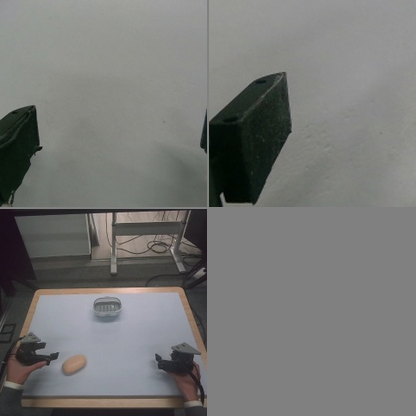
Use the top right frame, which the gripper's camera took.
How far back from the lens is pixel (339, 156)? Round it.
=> Maybe 16 centimeters.
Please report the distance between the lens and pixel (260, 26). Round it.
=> Maybe 20 centimeters.
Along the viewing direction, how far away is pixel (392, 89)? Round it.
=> About 17 centimeters from the camera.
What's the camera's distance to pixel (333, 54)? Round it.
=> The camera is 19 centimeters from pixel (333, 54).
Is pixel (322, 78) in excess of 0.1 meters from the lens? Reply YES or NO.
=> YES.
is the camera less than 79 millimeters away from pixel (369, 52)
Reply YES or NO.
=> NO.
